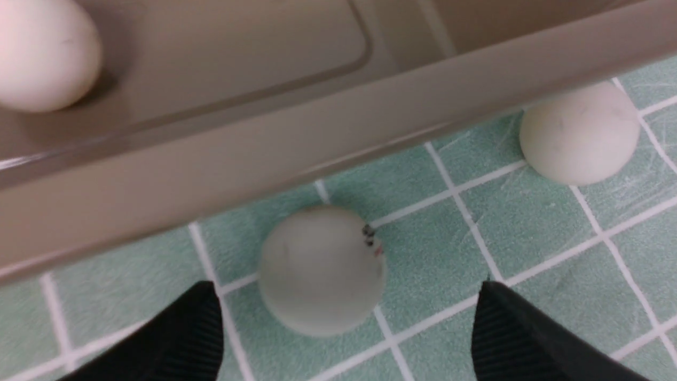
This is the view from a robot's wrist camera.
the marked ball at (321, 270) depth from viewpoint = 13.8 centimeters
the point at (584, 47) vs the point at (244, 103) closest = the point at (584, 47)
camera-to-point at (571, 17) distance = 15.8 centimeters
lens-to-point at (482, 225) distance = 18.5 centimeters
the point at (662, 317) distance from viewpoint = 18.2 centimeters
